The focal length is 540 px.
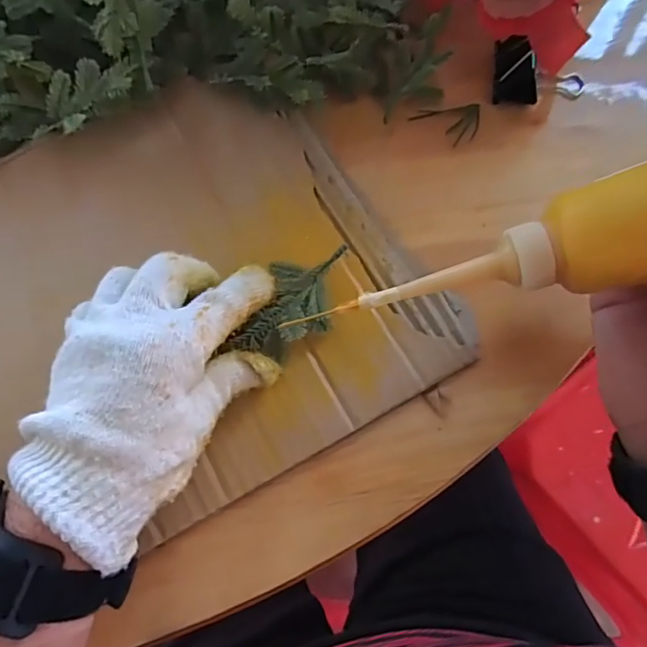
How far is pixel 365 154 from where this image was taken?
35.3cm

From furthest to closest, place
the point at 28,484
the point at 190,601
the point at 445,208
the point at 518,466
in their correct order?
1. the point at 518,466
2. the point at 445,208
3. the point at 190,601
4. the point at 28,484

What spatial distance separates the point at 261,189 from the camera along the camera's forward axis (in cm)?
33.3

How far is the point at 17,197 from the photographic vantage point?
0.324 m

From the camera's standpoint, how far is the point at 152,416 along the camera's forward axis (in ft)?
0.729

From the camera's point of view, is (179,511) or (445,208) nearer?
(179,511)

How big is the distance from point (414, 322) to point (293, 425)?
0.089 meters

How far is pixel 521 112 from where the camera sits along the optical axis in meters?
0.365

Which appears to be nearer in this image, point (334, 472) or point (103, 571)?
point (103, 571)

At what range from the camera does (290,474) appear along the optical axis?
281 millimetres

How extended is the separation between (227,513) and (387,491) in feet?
0.274

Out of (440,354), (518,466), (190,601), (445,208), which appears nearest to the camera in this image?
(190,601)

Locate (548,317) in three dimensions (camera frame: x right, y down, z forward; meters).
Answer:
(0.128, -0.003, 0.312)

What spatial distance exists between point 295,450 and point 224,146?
19.4cm

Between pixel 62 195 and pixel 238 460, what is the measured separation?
194mm

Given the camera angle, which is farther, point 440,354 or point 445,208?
point 445,208

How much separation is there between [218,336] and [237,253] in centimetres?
8.1

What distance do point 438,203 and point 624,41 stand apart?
0.874ft

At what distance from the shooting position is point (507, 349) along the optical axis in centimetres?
31.2

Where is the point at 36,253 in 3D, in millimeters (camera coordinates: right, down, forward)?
(-166, -41, 310)

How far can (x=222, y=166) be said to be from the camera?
0.337 metres

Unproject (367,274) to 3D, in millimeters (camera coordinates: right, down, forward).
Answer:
(26, -29, 314)

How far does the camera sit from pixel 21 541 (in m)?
0.210
